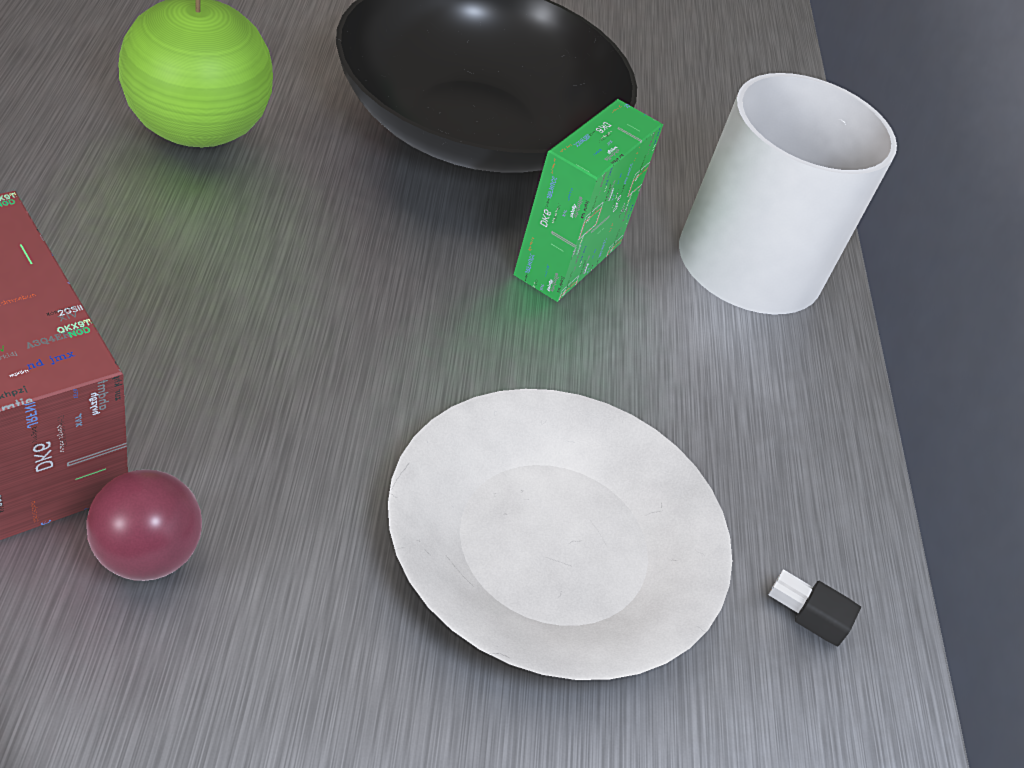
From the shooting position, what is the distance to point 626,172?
1.971 feet

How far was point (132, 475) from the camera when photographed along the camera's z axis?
0.448 metres

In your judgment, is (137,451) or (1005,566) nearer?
(137,451)

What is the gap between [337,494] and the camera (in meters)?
0.511

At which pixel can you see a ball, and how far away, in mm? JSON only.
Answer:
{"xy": [144, 525], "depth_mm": 436}

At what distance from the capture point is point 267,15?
753mm

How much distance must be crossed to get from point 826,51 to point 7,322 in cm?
146.9

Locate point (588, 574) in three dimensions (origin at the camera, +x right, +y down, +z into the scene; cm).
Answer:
(3.3, 8.2, 50.5)

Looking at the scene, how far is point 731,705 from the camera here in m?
0.480

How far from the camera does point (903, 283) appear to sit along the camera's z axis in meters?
1.260

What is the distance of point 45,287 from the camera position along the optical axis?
45.5 centimetres

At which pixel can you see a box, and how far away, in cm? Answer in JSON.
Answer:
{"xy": [586, 198], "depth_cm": 57.5}

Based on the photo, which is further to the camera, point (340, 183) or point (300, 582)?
point (340, 183)

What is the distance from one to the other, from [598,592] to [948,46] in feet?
3.244

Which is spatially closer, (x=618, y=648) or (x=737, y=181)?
(x=618, y=648)

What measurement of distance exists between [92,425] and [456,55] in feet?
1.307

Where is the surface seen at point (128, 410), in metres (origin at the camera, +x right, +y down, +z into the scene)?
(-0.169, 0.012, 0.518)

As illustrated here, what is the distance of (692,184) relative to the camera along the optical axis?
0.724 meters

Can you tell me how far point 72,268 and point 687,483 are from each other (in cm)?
31.2
